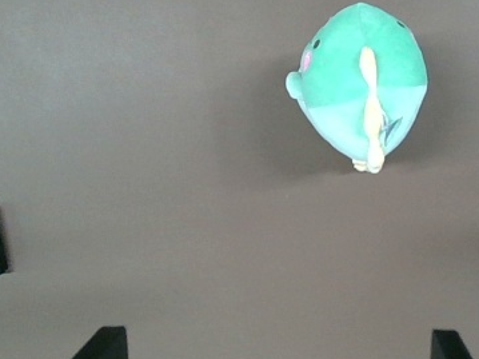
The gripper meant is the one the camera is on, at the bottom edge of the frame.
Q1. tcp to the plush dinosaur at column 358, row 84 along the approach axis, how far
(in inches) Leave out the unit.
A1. 9.5

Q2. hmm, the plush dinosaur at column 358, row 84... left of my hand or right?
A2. right

